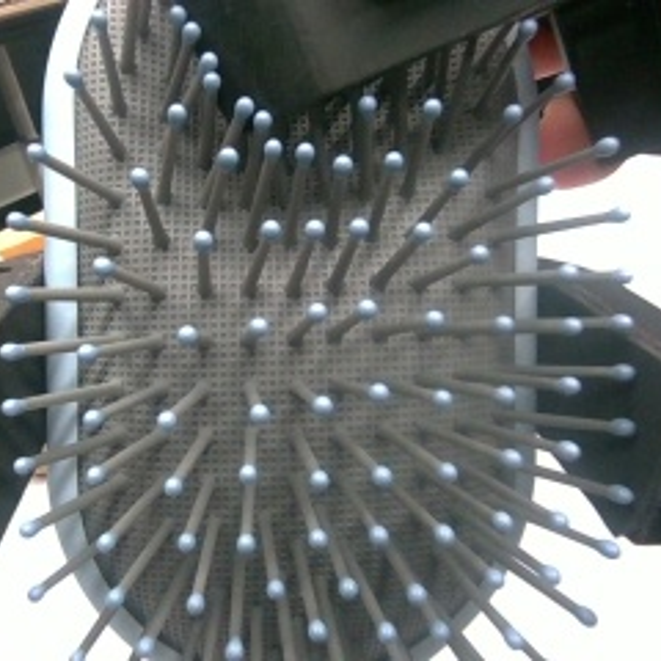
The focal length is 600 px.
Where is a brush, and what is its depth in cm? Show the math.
Pixel: (298, 381)
Endpoints: (48, 329), (629, 329)
Apparent span = 629 - 48 = 581 px
Real span ≈ 8.2 cm
Depth = focal length * real span / apparent span = 600 * 8.2 / 581 = 8.5 cm
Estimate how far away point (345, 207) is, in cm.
9.8
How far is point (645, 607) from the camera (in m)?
0.181
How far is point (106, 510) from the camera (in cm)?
9.1
